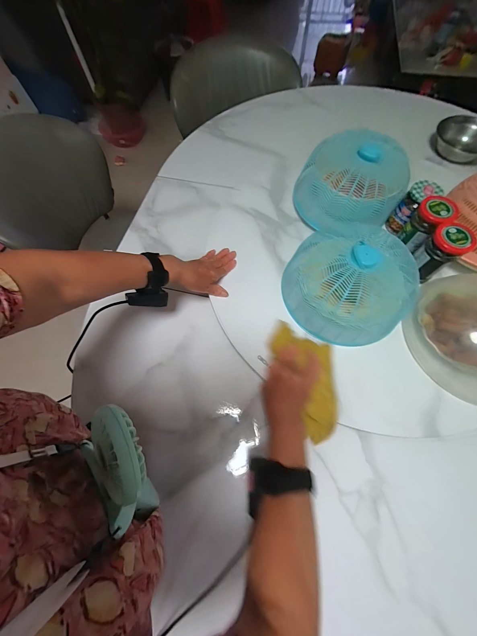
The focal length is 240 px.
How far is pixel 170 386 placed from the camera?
46.9 centimetres

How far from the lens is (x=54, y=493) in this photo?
0.633 feet

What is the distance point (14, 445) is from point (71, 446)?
46 mm

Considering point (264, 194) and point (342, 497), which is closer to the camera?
point (342, 497)

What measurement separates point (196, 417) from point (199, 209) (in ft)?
1.676

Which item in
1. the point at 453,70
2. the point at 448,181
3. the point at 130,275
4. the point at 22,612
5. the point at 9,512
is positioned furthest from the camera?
the point at 453,70

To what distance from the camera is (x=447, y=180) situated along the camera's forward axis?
0.587 metres

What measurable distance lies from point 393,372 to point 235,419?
0.303 meters

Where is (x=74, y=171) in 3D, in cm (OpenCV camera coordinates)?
(-62.9, -56.2, 91.1)

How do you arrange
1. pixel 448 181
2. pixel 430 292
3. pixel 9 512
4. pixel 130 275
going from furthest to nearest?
pixel 448 181 → pixel 430 292 → pixel 130 275 → pixel 9 512

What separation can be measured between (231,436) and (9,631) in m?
0.338

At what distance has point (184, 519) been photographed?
0.377 meters

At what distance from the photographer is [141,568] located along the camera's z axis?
18.2 centimetres

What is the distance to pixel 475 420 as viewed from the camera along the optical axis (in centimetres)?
39.5

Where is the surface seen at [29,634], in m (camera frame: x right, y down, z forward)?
(-0.101, 0.152, 0.115)

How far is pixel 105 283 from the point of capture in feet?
1.068

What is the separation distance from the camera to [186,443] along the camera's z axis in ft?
1.400

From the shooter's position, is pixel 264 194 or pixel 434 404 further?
pixel 264 194

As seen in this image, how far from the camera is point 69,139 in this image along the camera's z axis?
0.853 metres

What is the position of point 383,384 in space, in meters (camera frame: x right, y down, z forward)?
(0.265, 0.121, 0.434)

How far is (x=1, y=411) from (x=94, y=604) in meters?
0.147

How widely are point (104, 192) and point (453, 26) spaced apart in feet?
7.769

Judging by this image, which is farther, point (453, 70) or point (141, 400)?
point (453, 70)
